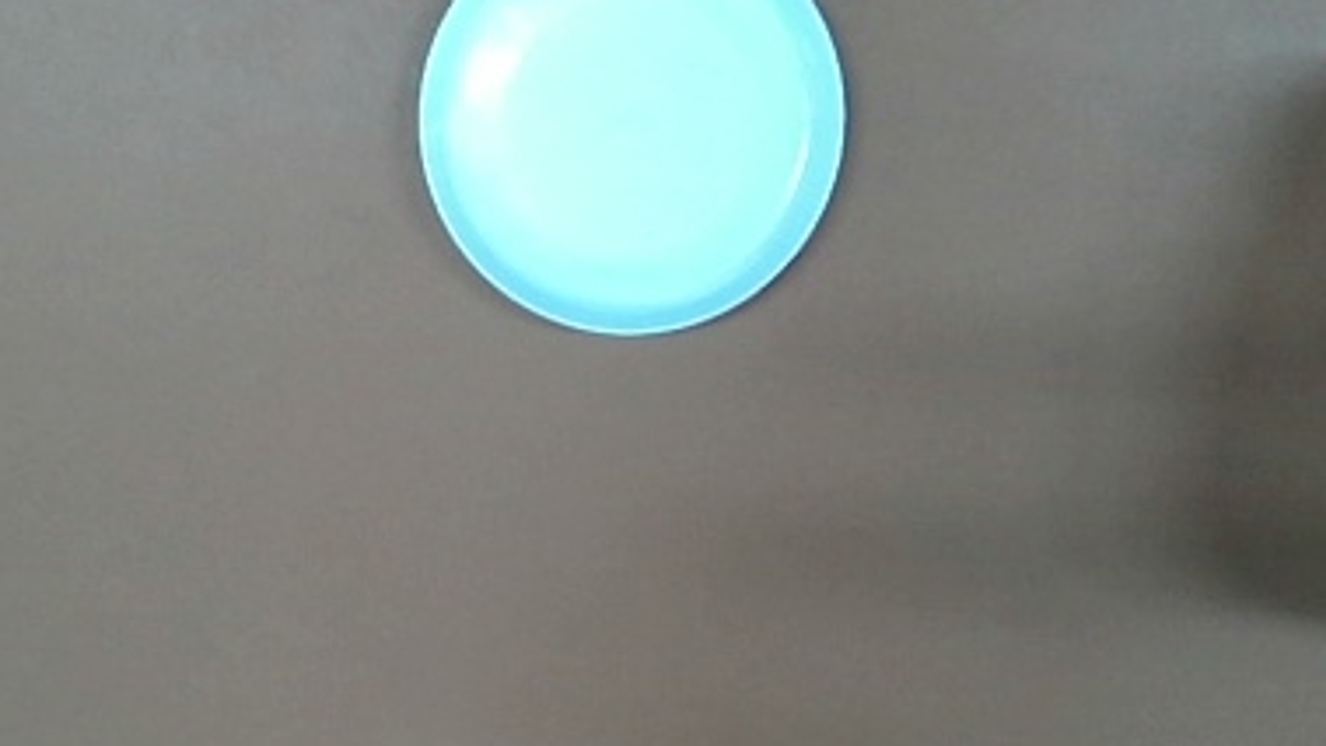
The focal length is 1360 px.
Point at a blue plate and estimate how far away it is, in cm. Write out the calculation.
Position in the image: (631, 110)
Endpoints: (421, 119), (841, 119)
Size in the image = 841 - 421 = 420 px
True size: about 18.5 cm
Depth = focal length * true size / size in the image = 1360 * 18.5 / 420 = 59.9 cm
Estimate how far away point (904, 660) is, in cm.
64.8
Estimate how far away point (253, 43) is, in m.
0.609
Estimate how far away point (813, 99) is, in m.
0.594
